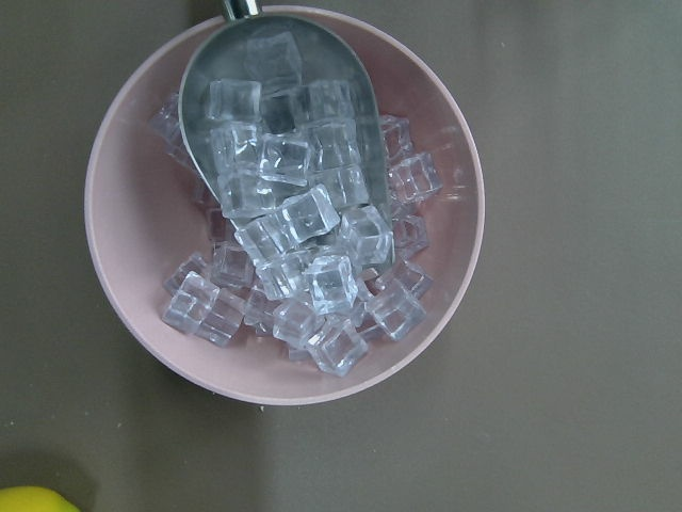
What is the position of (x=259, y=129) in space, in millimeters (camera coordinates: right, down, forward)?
(-44, -66, 260)

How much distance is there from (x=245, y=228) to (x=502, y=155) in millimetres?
196

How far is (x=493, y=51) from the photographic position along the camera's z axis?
350mm

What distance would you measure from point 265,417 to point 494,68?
295 mm

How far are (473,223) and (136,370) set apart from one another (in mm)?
248

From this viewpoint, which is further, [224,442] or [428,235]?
[224,442]

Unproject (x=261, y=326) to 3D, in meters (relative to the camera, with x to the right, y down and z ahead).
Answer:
(-0.049, 0.044, 0.300)

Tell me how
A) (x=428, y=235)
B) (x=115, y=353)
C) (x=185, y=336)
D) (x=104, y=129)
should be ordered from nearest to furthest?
(x=104, y=129) → (x=185, y=336) → (x=428, y=235) → (x=115, y=353)

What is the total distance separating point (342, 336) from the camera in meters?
0.269

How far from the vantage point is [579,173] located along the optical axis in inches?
13.87

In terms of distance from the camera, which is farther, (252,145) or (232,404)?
(232,404)

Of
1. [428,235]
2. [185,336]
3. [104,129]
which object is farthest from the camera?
[428,235]

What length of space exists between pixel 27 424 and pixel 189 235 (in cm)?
17.8

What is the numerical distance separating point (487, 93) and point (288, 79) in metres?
0.163

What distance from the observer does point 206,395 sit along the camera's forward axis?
13.59 inches

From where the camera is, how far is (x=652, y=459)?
357 mm

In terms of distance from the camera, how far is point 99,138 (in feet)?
0.803

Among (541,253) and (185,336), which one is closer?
(185,336)

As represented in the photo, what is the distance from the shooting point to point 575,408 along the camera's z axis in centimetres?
35.4

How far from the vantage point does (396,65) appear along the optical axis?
263 millimetres

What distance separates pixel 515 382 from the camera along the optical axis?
1.157 ft

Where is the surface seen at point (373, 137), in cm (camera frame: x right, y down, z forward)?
(1.6, -5.9, 25.0)

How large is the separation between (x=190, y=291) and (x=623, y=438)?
1.052 feet
